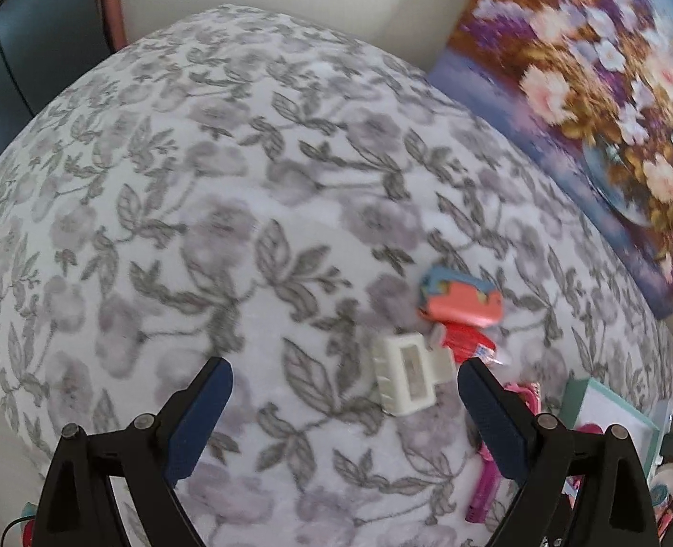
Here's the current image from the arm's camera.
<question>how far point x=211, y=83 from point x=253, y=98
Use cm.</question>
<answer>The 3D distance between point x=211, y=83 and point x=253, y=98 comes to 7.0 cm.</answer>
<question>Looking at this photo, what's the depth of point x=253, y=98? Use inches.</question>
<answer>Measured from the camera, point x=253, y=98 is 11.1 in away.</answer>
